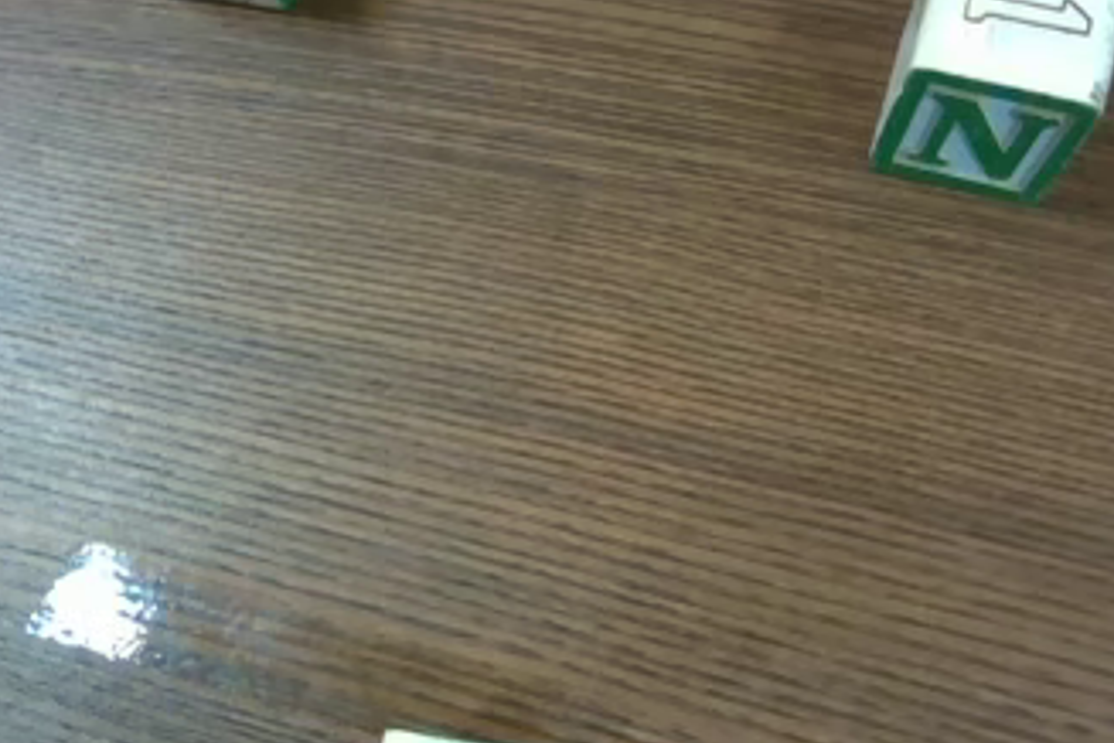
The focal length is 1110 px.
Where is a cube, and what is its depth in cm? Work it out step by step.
Location: (1013, 32)
Opposite edges: (904, 34), (1108, 85)
Span in the image = sqrt((1108 - 904)^2 + (85 - 34)^2) = 210 px
Physical span: about 3.2 cm
Depth = focal length * physical span / span in the image = 1110 * 3.2 / 210 = 16.9 cm
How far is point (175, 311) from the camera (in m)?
0.21
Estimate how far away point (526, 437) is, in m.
0.20
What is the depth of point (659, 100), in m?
0.21
